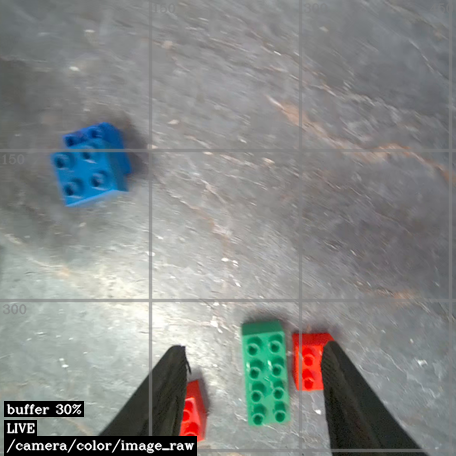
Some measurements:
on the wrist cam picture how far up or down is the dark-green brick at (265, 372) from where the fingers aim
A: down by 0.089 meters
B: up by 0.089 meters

A

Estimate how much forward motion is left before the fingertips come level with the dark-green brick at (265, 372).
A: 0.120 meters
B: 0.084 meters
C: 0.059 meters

C

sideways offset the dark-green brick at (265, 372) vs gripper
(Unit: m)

Right by 0.009 meters

